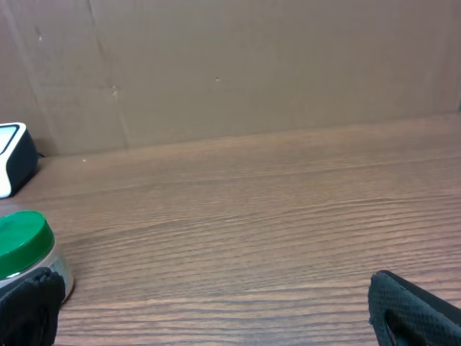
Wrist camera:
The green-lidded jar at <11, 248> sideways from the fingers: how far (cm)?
left 17.7 cm

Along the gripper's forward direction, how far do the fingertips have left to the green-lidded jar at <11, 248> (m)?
0.135 m

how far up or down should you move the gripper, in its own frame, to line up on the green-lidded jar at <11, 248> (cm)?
down 9.4 cm

